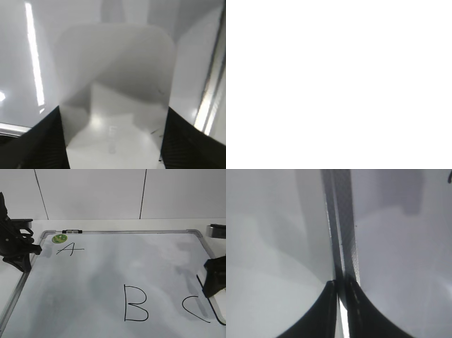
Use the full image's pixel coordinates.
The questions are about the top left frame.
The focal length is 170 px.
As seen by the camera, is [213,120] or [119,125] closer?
[119,125]

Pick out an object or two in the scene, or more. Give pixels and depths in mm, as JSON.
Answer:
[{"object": "eraser", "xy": [113, 70], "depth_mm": 89}]

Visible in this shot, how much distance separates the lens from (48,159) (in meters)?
0.082

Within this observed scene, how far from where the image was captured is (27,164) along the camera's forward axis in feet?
0.202

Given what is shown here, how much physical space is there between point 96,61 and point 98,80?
11 millimetres

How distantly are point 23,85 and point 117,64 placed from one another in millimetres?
171

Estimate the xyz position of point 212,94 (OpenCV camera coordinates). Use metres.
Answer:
(0.104, 0.017, 0.183)

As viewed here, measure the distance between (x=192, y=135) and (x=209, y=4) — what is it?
0.122 meters

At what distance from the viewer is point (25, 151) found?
0.067 metres

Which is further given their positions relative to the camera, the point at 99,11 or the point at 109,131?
the point at 99,11

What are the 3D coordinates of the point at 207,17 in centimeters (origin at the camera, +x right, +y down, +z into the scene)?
(8.2, -5.3, 15.3)

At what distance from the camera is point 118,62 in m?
0.088

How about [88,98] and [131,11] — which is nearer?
[88,98]

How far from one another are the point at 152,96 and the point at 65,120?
5.3cm

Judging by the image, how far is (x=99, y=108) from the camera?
9.8cm

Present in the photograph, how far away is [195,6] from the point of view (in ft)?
0.494

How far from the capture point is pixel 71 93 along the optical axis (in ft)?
0.313

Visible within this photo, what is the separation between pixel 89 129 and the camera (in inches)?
4.10
